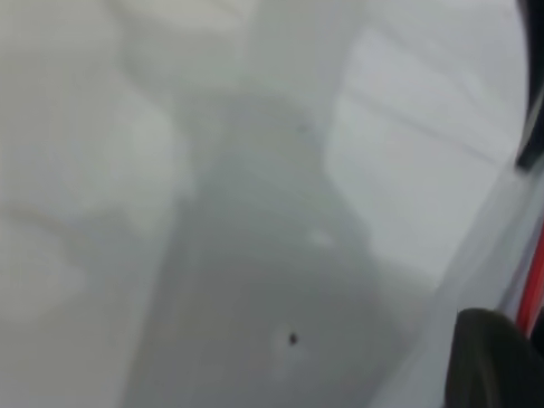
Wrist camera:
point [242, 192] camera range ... 31.1 centimeters.
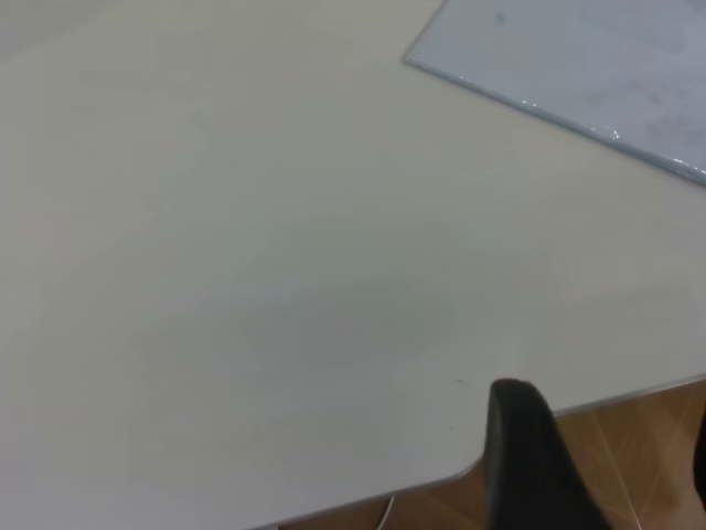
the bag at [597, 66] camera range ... 58.5 centimeters.
